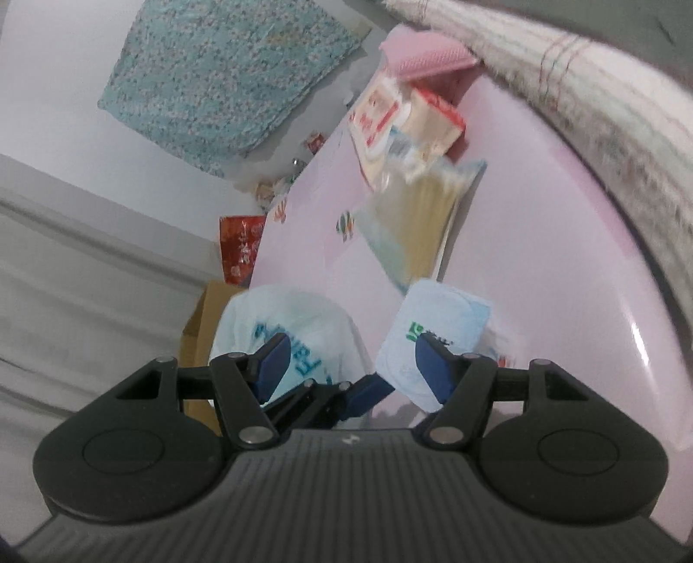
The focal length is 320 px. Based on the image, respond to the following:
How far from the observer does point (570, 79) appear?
0.149 m

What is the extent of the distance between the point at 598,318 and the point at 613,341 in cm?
1.9

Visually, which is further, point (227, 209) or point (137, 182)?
point (227, 209)

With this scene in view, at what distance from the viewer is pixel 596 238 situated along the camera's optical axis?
0.537 ft

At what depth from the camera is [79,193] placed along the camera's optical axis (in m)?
1.235

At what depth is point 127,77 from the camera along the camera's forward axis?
132.3 centimetres

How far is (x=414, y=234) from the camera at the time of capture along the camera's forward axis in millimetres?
260

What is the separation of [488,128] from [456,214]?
3.43 inches

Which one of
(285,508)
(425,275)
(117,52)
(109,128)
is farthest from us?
(109,128)

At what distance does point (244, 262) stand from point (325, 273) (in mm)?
1342

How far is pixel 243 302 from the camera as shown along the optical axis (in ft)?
1.230

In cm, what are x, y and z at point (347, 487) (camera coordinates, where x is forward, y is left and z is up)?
(4.3, 0.1, -3.7)

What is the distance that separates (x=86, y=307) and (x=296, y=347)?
62.75 inches

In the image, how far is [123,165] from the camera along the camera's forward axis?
1481mm

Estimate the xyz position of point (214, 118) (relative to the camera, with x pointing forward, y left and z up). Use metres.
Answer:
(1.649, 0.814, 0.857)

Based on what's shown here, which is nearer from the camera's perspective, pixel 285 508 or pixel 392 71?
pixel 285 508

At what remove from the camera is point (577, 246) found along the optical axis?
0.176 metres

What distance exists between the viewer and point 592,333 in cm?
15.2

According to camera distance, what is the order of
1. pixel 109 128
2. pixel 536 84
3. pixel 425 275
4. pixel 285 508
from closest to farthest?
pixel 285 508, pixel 536 84, pixel 425 275, pixel 109 128

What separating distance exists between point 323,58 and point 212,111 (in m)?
0.714

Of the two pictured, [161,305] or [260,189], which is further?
[260,189]

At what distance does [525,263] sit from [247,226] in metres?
1.635

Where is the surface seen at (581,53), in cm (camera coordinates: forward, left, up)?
(13.7, -15.3, 13.9)
